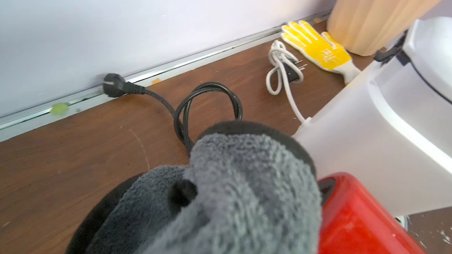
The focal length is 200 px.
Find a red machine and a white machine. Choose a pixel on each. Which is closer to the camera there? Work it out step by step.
Red machine: at (365, 240), depth ≈ 9.3 cm
White machine: at (415, 128), depth ≈ 13.9 cm
Comparison: 9.3 < 13.9
Closer to the camera: red machine
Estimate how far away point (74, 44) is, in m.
0.253
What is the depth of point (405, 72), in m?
0.141
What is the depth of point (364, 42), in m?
0.496
